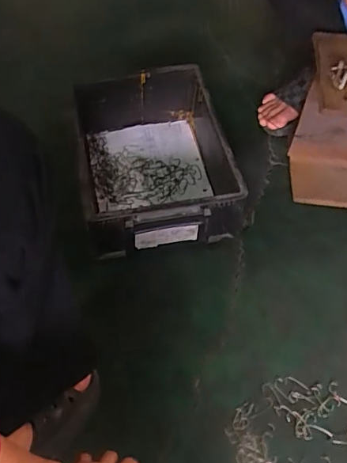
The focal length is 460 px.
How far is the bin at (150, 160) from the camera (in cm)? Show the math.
Edge pixels: (145, 70), (171, 245)
Actual size ~ 31.4 cm
Size in the image = sqrt((171 - 145)**2 + (245 - 70)**2) = 177 px
Depth = focal length * actual size / size in the image = 460 * 31.4 / 177 = 81.6 cm
